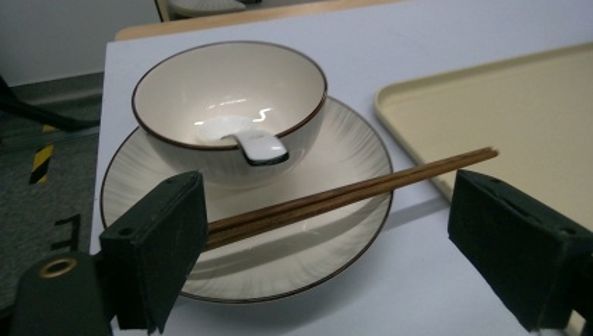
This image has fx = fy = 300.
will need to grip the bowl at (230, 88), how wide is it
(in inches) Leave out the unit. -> 4.0
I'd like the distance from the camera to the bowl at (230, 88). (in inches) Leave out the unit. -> 8.9
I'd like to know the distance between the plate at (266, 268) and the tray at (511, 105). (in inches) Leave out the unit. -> 11.0
